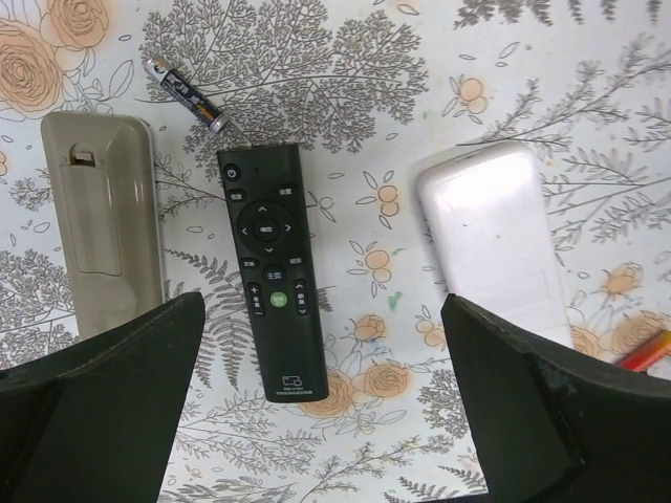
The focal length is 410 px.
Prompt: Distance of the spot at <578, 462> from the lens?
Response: 2.8 in

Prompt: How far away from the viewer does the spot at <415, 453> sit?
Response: 11.0 in

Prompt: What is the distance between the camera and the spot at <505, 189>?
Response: 7.3 in

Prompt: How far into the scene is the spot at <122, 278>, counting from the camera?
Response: 8.3 in

